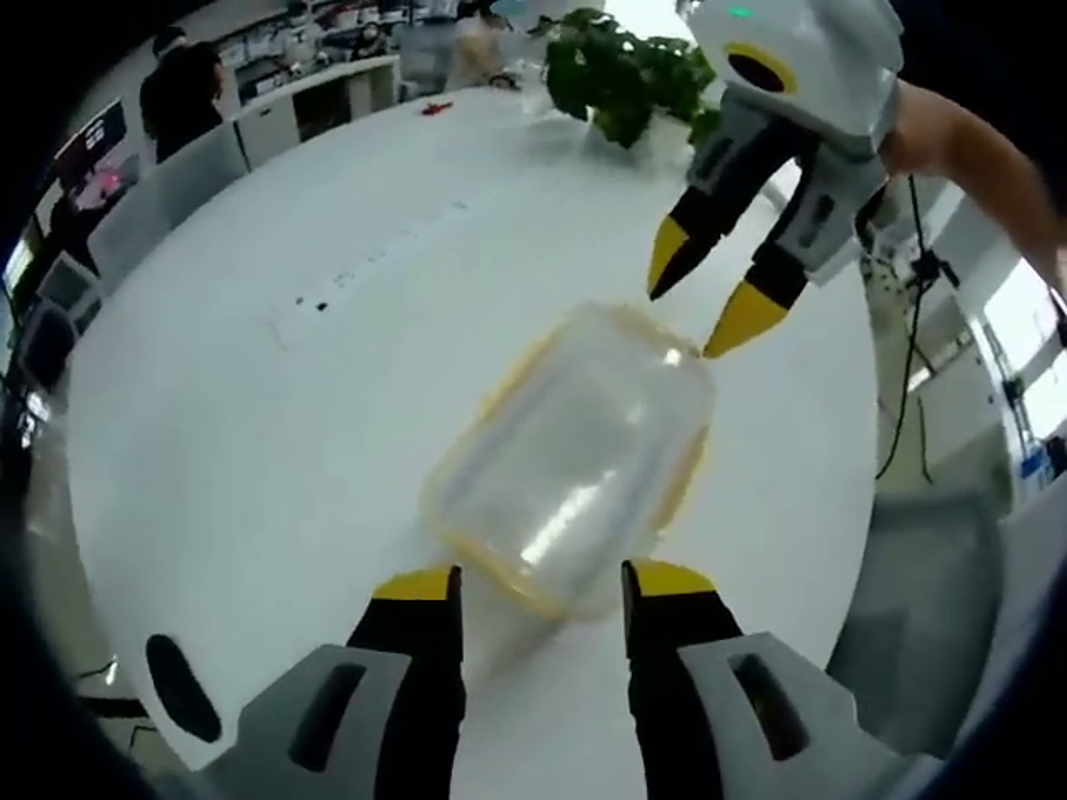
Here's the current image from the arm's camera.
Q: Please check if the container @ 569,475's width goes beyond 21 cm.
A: no
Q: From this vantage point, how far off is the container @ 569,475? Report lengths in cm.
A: The depth is 24.6 cm.
